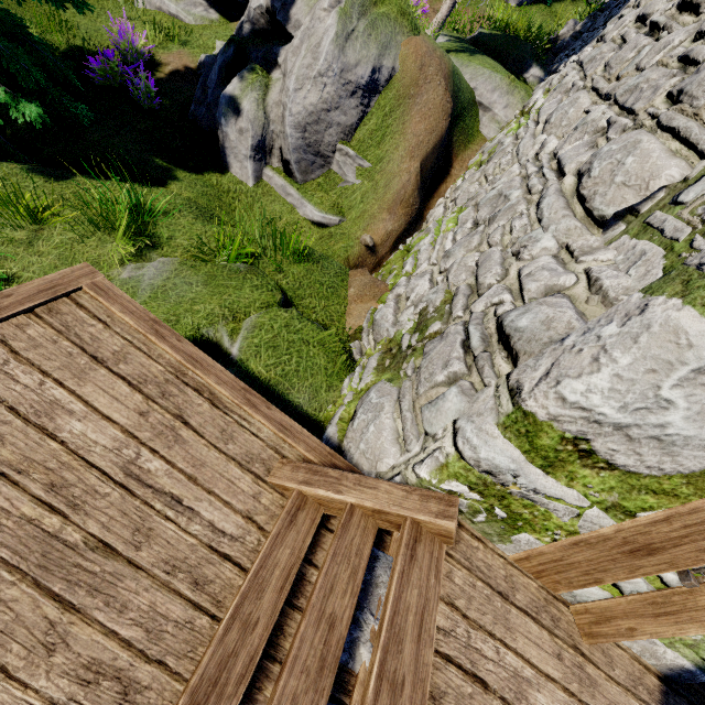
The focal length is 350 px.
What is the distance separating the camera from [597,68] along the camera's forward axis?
15.4ft

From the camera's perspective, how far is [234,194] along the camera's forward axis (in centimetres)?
597

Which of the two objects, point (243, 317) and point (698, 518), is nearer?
point (698, 518)

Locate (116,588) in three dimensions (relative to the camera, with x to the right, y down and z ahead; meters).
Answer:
(-1.04, 1.04, 1.55)

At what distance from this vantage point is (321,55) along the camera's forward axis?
493cm

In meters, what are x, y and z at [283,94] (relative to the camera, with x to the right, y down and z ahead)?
(-1.09, -4.10, 5.59)

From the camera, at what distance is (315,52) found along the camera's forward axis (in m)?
4.97

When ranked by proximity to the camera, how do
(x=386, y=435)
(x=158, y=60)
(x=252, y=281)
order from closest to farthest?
(x=386, y=435)
(x=252, y=281)
(x=158, y=60)

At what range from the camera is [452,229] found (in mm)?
4898

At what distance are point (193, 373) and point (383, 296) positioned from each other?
121 inches

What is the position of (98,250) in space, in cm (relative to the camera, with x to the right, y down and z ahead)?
(-309, -124, 429)

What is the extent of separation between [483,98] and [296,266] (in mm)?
5985

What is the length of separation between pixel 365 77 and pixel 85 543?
641 cm

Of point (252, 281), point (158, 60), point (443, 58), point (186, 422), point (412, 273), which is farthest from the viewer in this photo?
point (158, 60)

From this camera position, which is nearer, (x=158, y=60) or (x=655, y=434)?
(x=655, y=434)

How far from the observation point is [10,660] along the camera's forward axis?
1284 millimetres

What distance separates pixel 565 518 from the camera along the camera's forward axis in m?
1.90

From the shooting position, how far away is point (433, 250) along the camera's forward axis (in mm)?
4773

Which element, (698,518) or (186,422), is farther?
(186,422)

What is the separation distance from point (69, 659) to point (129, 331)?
5.49ft

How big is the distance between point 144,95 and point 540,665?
335 inches

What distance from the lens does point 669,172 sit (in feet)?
7.66

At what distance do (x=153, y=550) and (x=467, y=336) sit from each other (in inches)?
90.5
